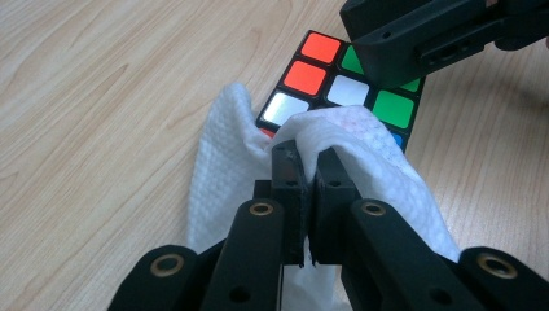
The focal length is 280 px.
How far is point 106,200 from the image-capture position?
15.3 centimetres

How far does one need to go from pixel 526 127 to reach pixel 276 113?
16.5 cm

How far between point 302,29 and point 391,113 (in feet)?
0.41

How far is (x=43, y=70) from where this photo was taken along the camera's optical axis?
19.2cm

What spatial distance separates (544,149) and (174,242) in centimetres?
21.7

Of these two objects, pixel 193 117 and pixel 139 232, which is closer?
pixel 139 232

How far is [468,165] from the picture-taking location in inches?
6.31

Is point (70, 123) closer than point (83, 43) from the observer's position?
Yes

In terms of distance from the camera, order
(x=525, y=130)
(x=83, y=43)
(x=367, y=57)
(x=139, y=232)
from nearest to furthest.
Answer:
(x=367, y=57) < (x=139, y=232) < (x=525, y=130) < (x=83, y=43)

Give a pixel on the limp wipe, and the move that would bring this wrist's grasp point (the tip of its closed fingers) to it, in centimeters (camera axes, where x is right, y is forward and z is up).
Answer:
(233,169), offset (-2.6, 0.0, 0.2)

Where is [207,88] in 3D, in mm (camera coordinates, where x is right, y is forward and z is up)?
(-44, 184, 44)

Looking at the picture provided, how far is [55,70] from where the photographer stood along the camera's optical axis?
192 millimetres

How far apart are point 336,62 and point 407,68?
0.03 metres

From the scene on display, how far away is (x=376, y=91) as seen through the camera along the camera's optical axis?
4.50 inches

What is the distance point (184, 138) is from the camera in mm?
169

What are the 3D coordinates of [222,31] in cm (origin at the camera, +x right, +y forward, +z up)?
(-3.8, 20.5, 9.1)

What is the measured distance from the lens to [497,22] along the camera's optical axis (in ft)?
0.29

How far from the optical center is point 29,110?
178mm
